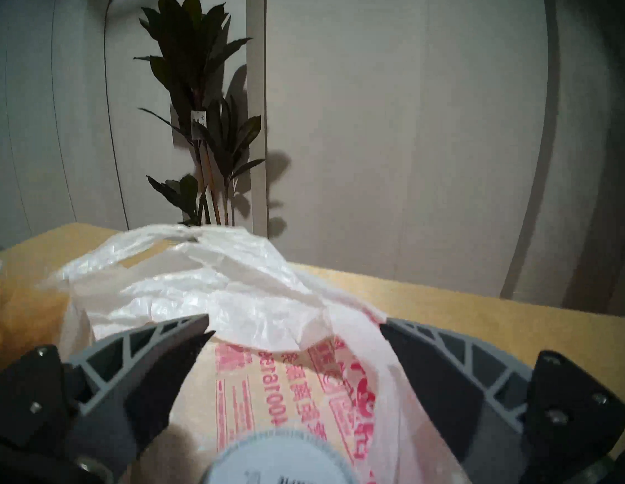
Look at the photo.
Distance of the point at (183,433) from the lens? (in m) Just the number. 0.17
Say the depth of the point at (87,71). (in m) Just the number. 1.50
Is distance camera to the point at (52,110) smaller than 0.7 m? No
